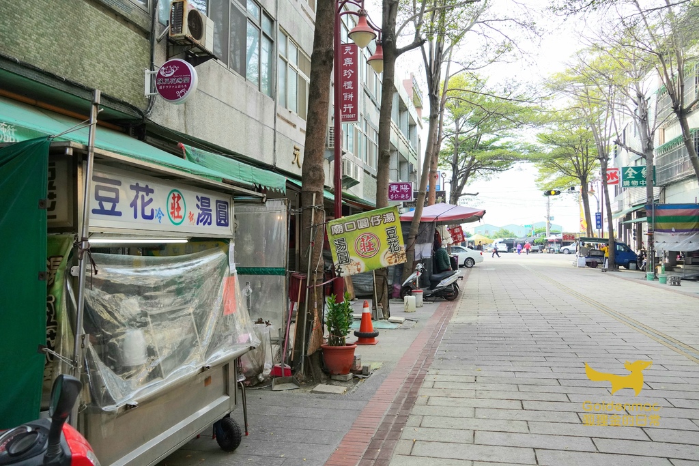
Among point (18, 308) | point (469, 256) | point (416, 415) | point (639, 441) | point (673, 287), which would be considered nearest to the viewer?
point (18, 308)

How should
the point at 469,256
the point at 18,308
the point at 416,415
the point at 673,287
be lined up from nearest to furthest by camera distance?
the point at 18,308 → the point at 416,415 → the point at 673,287 → the point at 469,256

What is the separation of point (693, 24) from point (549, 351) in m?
14.7

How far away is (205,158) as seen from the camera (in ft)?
26.8

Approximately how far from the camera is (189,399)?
4.03 m

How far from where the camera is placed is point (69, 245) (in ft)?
9.77

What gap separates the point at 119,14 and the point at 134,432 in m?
6.76

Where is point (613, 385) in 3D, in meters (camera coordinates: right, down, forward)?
(3.11, 1.80, 6.21)

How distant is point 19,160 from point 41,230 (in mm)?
427

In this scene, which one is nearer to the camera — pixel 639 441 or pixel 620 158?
pixel 639 441

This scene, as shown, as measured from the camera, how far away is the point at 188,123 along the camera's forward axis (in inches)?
377

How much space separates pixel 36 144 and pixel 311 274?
4246 mm

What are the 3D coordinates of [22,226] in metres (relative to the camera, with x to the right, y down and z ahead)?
(-1.78, -0.04, 2.87)

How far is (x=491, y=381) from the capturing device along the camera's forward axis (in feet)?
21.6

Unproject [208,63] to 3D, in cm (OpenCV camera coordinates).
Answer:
(-271, -327, 1013)

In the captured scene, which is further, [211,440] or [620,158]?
[620,158]

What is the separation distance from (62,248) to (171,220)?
3.29 ft

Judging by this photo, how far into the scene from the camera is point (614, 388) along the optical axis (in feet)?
19.9

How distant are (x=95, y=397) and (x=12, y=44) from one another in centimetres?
503

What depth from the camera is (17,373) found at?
9.23 feet

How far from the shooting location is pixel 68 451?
208 cm

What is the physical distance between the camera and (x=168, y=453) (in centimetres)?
365

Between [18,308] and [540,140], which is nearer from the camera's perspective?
[18,308]
